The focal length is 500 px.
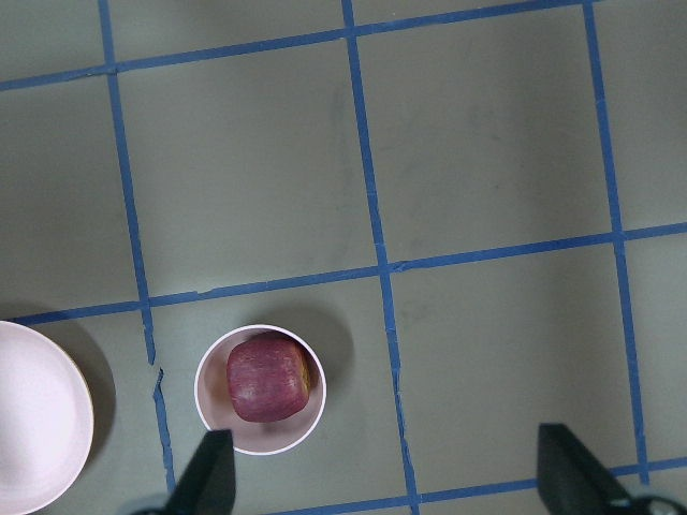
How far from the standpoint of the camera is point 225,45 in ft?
1.624

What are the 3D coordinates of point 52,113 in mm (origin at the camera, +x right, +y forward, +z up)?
(-294, 499, 147)

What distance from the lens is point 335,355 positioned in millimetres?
506

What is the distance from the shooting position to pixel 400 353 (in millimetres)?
505

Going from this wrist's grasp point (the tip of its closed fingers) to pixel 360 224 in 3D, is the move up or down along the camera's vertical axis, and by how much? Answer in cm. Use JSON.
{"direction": "up", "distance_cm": 9.2}

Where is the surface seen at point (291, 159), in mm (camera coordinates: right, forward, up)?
(-53, 498, 100)

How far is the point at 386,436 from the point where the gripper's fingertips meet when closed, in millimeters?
370

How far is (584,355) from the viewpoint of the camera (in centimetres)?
50.2

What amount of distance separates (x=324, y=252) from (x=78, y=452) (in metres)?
0.314

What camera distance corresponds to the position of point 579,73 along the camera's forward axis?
1.614 feet

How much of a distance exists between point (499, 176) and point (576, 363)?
204mm

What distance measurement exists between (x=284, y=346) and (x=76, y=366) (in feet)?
0.685

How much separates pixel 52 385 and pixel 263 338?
233 millimetres

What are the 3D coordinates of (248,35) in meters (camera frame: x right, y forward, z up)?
(-0.096, 0.494, 0.222)

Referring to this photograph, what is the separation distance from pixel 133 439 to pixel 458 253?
15.04 inches

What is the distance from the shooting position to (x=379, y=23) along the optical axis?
0.493 meters

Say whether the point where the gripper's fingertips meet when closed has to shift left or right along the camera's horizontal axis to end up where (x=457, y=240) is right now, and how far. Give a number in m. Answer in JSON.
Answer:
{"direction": "right", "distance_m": 0.101}

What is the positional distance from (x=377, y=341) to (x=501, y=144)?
23.3cm

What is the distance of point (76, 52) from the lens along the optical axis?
1.629 ft

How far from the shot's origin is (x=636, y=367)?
0.502 meters

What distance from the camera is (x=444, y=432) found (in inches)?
19.95

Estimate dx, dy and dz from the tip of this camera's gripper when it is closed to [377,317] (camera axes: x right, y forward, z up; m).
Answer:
(0.021, 0.343, -0.001)
